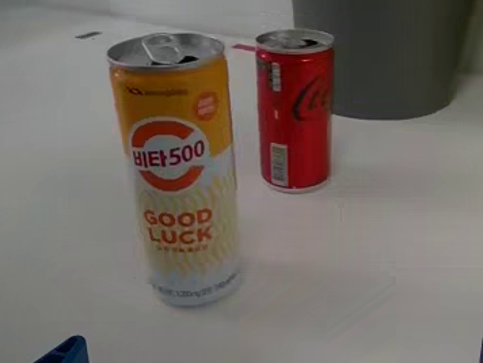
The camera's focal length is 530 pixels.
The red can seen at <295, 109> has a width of 5.0 centimeters.
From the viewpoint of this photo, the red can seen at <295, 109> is 34.8 centimeters away.
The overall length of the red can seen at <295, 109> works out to 11.3 centimeters.
